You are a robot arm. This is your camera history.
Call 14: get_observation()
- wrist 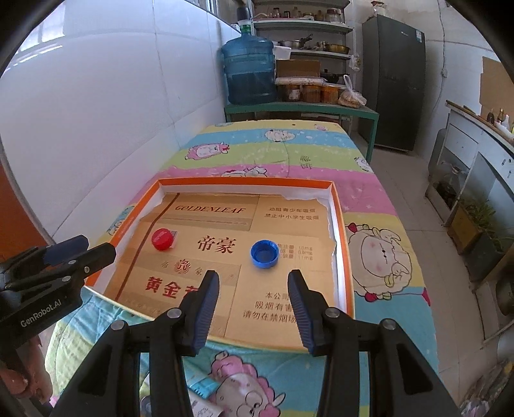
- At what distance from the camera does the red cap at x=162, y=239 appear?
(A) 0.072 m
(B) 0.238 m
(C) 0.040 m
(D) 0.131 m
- B
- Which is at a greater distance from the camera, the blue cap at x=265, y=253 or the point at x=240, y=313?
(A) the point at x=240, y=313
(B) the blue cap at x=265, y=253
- B
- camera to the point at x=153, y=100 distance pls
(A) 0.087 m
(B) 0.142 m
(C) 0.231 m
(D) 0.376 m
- D
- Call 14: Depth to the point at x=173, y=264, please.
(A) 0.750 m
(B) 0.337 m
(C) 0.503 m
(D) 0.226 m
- D
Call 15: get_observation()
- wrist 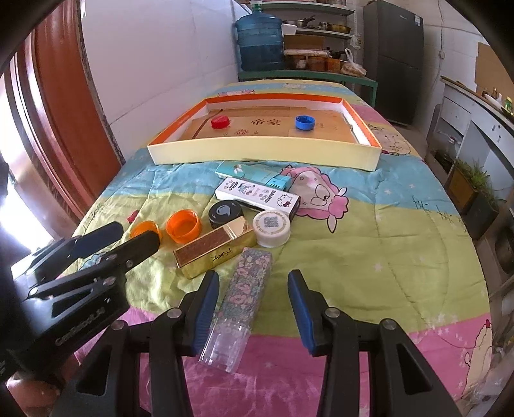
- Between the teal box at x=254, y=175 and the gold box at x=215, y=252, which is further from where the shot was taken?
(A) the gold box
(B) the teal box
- B
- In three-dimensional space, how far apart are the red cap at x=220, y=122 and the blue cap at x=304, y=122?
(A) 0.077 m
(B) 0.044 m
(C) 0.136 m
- C
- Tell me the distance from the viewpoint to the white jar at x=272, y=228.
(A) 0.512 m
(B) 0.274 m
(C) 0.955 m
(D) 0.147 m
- D
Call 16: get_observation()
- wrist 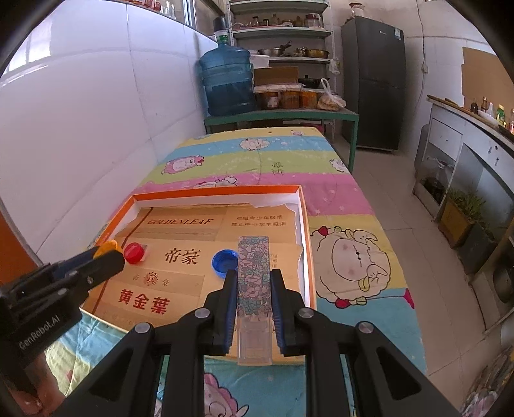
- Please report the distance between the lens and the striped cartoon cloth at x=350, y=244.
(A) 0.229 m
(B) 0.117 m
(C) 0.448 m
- A
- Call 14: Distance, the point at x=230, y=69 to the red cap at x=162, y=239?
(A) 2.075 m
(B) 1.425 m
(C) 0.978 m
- C
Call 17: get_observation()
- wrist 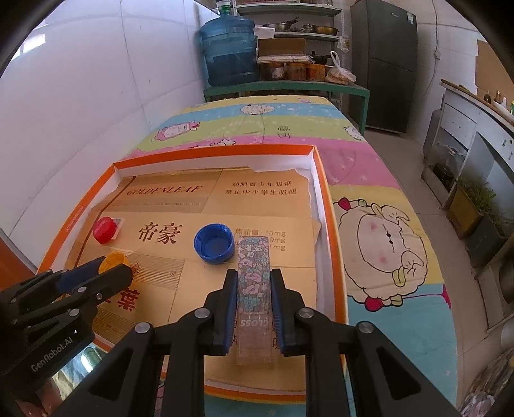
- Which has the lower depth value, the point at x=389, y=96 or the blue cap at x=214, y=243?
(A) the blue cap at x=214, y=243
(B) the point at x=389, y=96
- A
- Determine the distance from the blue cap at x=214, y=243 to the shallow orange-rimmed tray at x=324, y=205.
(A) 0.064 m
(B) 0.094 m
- B
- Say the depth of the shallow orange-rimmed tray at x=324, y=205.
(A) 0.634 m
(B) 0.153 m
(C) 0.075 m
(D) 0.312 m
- B
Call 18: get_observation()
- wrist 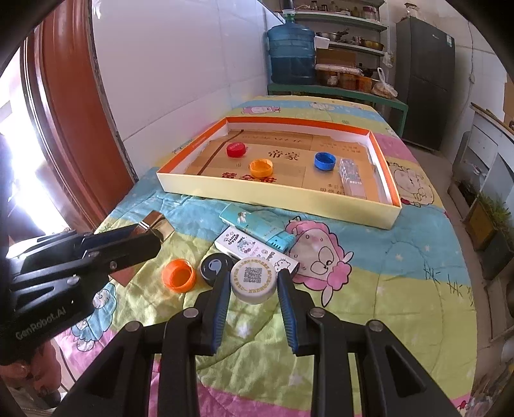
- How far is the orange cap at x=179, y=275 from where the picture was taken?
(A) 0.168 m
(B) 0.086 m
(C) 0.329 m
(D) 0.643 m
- A
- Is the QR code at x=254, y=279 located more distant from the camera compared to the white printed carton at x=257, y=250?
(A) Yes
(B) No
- B
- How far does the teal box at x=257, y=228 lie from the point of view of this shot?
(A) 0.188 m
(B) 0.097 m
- A
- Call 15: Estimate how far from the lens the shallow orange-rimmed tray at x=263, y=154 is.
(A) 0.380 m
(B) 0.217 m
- B
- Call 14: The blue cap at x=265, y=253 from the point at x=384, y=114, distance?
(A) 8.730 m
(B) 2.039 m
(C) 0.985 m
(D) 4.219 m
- B
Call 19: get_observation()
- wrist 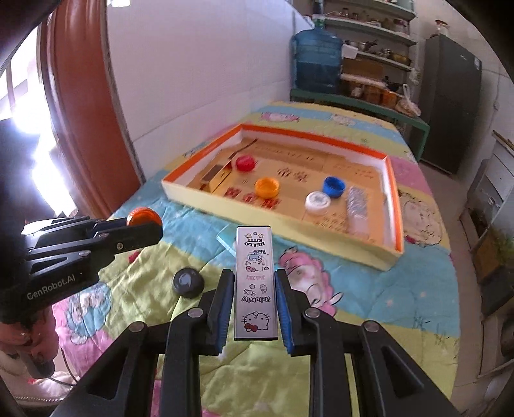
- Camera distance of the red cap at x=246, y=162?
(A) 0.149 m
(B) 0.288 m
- B
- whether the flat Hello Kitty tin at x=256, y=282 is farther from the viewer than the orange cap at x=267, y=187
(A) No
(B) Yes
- A
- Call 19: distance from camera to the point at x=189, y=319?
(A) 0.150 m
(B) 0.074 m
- B
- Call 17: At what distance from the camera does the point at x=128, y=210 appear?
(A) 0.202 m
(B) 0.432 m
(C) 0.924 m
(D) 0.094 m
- A
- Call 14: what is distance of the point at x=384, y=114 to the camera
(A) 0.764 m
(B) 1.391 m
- B
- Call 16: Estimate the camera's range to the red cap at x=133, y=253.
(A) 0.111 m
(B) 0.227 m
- B
